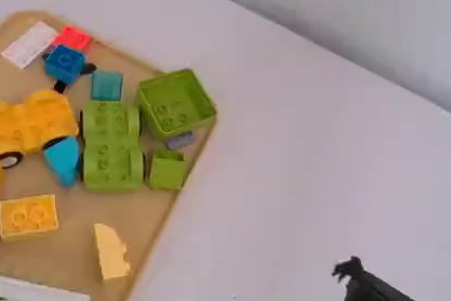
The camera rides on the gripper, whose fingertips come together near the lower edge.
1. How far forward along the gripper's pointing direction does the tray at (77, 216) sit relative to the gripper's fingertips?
Around 25.6 centimetres to go.
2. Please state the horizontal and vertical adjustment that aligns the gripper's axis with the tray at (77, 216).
It's 8.5 centimetres to the left and 16.4 centimetres down.
